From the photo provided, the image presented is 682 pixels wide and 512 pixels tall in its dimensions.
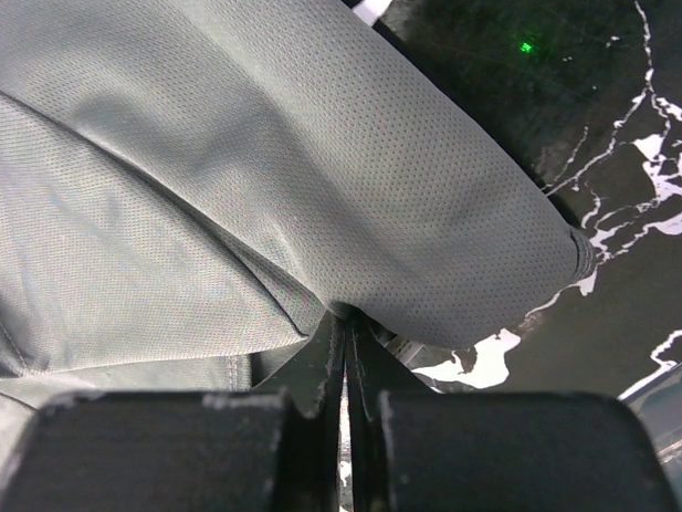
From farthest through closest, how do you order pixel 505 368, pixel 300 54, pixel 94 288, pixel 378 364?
pixel 94 288, pixel 505 368, pixel 300 54, pixel 378 364

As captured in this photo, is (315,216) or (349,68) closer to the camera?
(349,68)

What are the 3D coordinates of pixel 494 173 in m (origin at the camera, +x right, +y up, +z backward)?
(0.042, 0.022, -0.117)

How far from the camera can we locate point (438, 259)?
0.429 feet

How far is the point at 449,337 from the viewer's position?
137 mm

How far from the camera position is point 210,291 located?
0.165 metres

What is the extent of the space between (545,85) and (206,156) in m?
0.100

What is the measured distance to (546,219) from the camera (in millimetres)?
119

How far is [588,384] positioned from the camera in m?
0.152

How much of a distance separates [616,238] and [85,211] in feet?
0.594

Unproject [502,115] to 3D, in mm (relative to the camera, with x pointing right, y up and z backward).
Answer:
(42, 37, -112)

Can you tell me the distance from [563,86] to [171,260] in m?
0.139

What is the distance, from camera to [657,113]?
0.104m

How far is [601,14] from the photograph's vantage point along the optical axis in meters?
0.097

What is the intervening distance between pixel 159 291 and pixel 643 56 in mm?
173

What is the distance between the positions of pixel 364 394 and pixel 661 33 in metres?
0.103

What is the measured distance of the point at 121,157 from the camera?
0.149 meters

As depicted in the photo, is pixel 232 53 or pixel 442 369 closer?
pixel 232 53

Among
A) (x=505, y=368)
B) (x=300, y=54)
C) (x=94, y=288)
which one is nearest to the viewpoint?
(x=300, y=54)

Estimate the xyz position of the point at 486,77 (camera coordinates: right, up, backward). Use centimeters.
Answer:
(3.7, 4.5, -10.9)

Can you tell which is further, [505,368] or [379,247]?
[505,368]

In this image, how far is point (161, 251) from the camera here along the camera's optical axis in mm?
162
